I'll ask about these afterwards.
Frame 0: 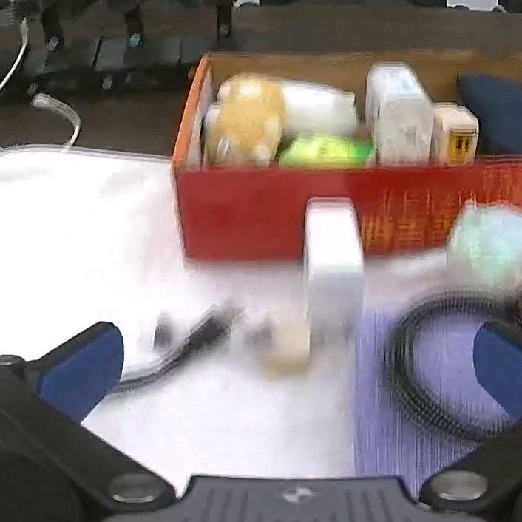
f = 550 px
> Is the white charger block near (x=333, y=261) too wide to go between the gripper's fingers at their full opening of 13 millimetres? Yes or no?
yes
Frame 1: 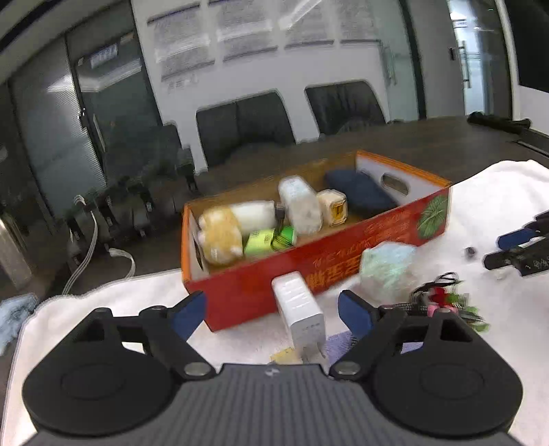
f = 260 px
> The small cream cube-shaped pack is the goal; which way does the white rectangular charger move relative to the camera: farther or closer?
farther
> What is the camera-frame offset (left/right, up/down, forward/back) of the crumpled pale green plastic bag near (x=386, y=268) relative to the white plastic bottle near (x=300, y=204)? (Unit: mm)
63 millimetres right / 70 millimetres down / 142 millimetres back
